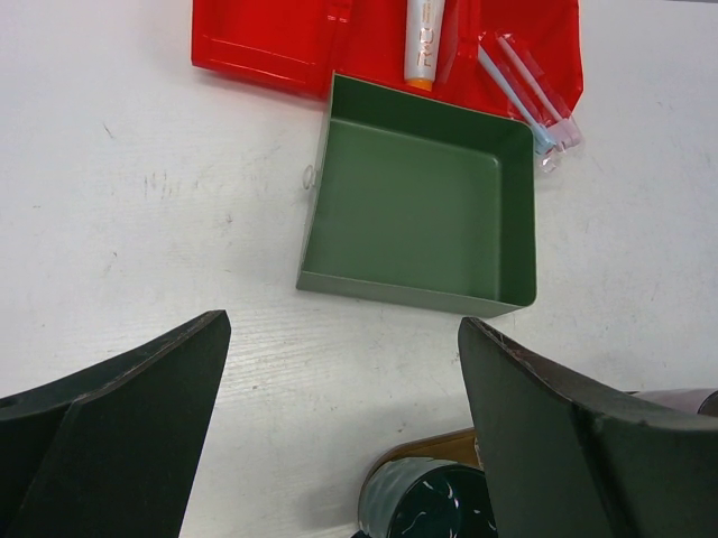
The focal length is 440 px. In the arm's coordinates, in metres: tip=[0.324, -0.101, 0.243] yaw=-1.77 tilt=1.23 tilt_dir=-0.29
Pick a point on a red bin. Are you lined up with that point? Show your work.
Red bin: at (269, 38)
Going straight down, the gripper lands at: (289, 382)
Offset right in the picture ≈ -0.041 m
Offset up in the picture ≈ 0.336 m
Picture right, in the arm's axes = (cos(yaw), sin(yaw)) = (cos(-1.77), sin(-1.77)) = (-0.198, -0.980)
Picture up, in the arm's axes = (-sin(yaw), cos(yaw)) = (0.980, -0.198)
Move = offset right × picture right + offset up × picture up = -0.041 × (-0.198, -0.980) + 0.336 × (0.980, -0.198) = (0.337, -0.026) m
New position = tip + move = (0.324, -0.101) + (0.337, -0.026) = (0.661, -0.127) m
Distance to move = √(0.337² + (-0.026)²) = 0.338 m
Lined up (within 0.02 m)? 0.338 ≥ 0.02, so no
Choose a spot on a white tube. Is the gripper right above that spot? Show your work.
White tube: at (424, 44)
Going straight down, the gripper lands at: (289, 382)
Offset right in the picture ≈ 0.106 m
Offset up in the picture ≈ 0.318 m
Picture right, in the arm's axes = (cos(yaw), sin(yaw)) = (cos(-1.77), sin(-1.77)) = (-0.198, -0.980)
Picture up, in the arm's axes = (-sin(yaw), cos(yaw)) = (0.980, -0.198)
Move = offset right × picture right + offset up × picture up = 0.106 × (-0.198, -0.980) + 0.318 × (0.980, -0.198) = (0.291, -0.167) m
New position = tip + move = (0.324, -0.101) + (0.291, -0.167) = (0.615, -0.268) m
Distance to move = √(0.291² + (-0.167)²) = 0.336 m
Lined up (within 0.02 m)? 0.336 ≥ 0.02, so no
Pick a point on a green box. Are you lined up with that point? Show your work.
Green box: at (414, 213)
Going straight down, the gripper lands at: (289, 382)
Offset right in the picture ≈ 0.110 m
Offset up in the picture ≈ 0.163 m
Picture right, in the arm's axes = (cos(yaw), sin(yaw)) = (cos(-1.77), sin(-1.77)) = (-0.198, -0.980)
Picture up, in the arm's axes = (-sin(yaw), cos(yaw)) = (0.980, -0.198)
Move = offset right × picture right + offset up × picture up = 0.110 × (-0.198, -0.980) + 0.163 × (0.980, -0.198) = (0.138, -0.140) m
New position = tip + move = (0.324, -0.101) + (0.138, -0.140) = (0.462, -0.241) m
Distance to move = √(0.138² + (-0.140)²) = 0.197 m
Lined up (within 0.02 m)? 0.197 ≥ 0.02, so no
